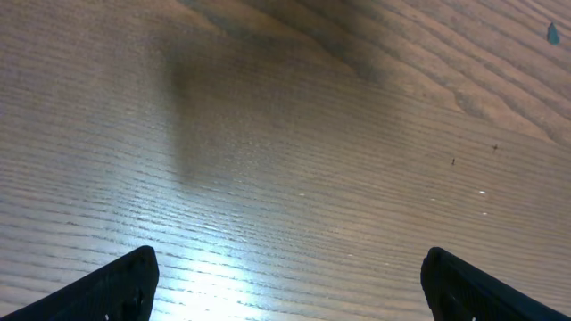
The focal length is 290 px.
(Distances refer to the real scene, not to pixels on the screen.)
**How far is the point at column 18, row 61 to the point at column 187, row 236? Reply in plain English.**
The point at column 18, row 61 and the point at column 187, row 236 are 129 millimeters apart.

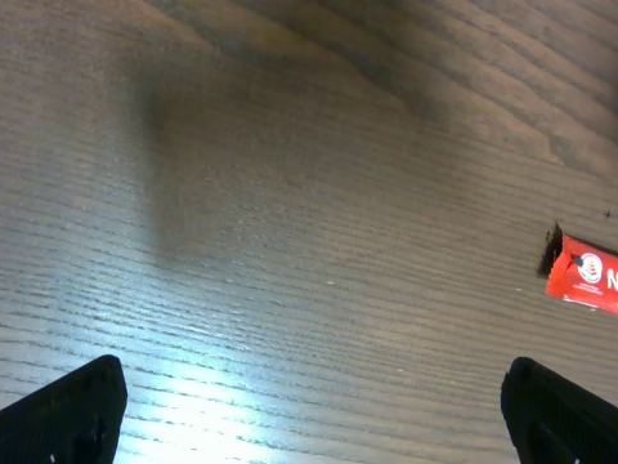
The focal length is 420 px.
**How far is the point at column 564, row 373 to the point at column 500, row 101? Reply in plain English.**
The point at column 564, row 373 and the point at column 500, row 101 are 152 millimeters apart.

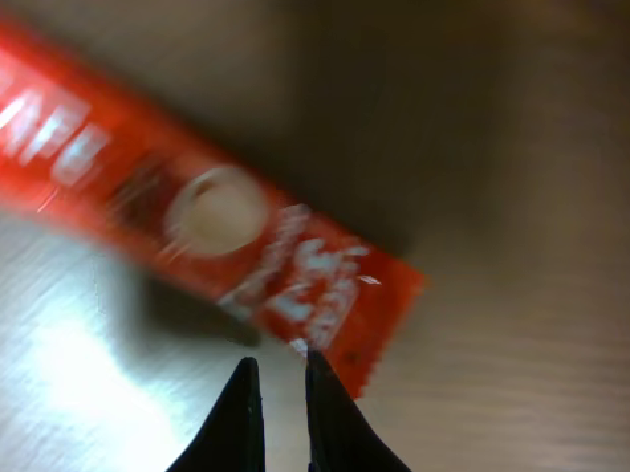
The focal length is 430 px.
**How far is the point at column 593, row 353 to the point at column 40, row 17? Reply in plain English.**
The point at column 593, row 353 and the point at column 40, row 17 are 166 millimeters apart.

